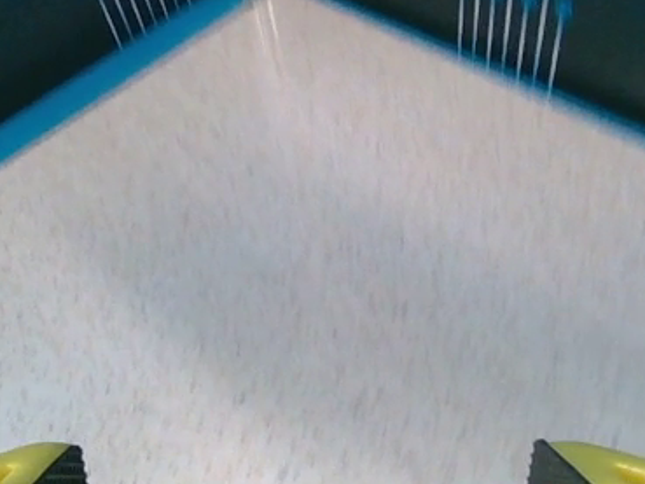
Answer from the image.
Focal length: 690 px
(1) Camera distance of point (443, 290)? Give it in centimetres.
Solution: 54.7cm
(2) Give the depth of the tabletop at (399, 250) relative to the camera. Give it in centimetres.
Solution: 57.6cm
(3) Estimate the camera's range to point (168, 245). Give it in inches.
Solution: 24.0in
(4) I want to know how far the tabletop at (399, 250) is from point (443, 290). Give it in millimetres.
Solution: 53mm
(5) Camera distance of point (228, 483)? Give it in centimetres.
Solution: 46.9cm
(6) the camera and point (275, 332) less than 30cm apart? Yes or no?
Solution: No
